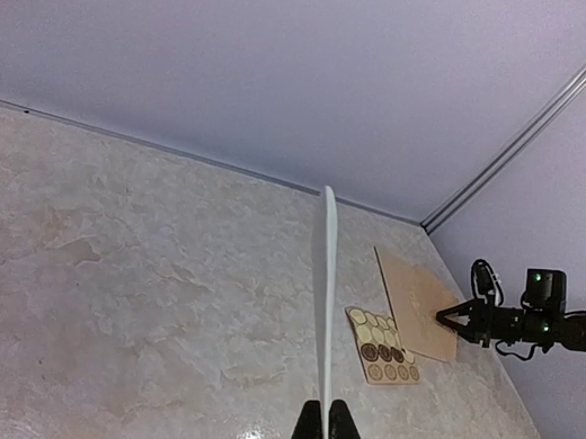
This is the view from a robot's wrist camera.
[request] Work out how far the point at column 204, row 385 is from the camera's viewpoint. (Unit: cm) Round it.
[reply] Around 33 centimetres.
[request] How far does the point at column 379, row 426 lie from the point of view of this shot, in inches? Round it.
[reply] That's 16 inches.
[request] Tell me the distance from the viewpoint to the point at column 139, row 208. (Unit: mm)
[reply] It's about 430 millimetres away.
